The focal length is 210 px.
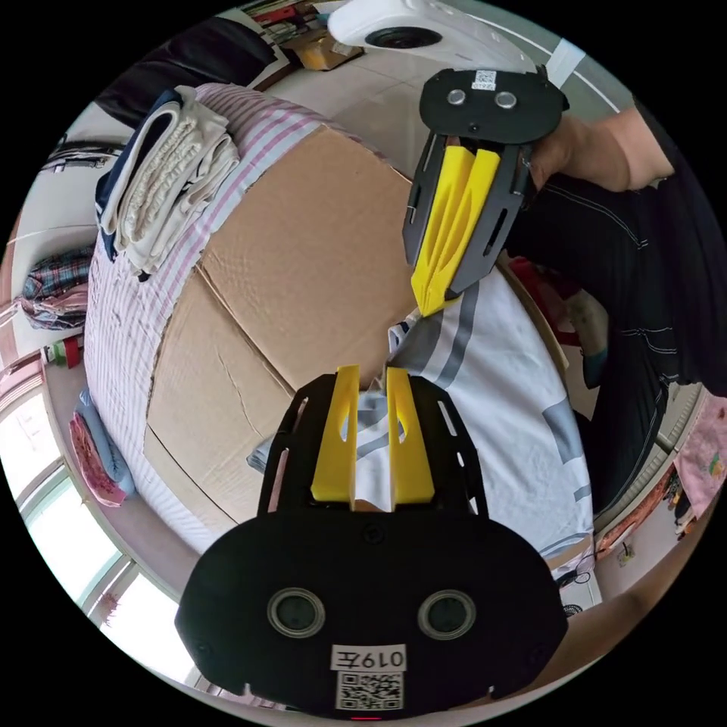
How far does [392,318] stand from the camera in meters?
0.243

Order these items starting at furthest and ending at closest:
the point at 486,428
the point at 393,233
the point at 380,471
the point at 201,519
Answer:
1. the point at 201,519
2. the point at 380,471
3. the point at 486,428
4. the point at 393,233

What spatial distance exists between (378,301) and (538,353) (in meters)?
0.208

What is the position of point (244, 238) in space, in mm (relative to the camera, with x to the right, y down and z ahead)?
(-172, -185, 238)

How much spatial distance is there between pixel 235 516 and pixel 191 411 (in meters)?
0.381

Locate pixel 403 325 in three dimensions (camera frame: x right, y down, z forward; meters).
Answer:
(0.040, -0.049, 0.227)

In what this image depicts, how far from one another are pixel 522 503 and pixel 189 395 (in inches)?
27.35

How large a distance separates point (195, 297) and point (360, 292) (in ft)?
0.932

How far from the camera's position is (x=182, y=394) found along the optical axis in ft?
1.155

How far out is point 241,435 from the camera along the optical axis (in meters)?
0.347

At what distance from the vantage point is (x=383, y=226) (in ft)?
0.700

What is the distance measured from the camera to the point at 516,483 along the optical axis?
0.914ft

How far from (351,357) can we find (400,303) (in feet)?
0.288

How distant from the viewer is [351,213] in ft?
0.701

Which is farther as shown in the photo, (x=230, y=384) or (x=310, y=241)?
(x=230, y=384)

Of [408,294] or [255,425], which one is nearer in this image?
[408,294]

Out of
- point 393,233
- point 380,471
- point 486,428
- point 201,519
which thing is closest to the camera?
point 393,233

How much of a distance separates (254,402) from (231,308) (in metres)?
0.151

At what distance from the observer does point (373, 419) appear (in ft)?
0.864

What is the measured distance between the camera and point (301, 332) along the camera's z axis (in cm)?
26.5

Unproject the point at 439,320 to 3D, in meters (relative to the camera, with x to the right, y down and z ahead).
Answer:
(0.078, -0.052, 0.215)

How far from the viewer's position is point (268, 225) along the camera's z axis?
22.9 cm

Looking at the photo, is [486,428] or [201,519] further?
[201,519]
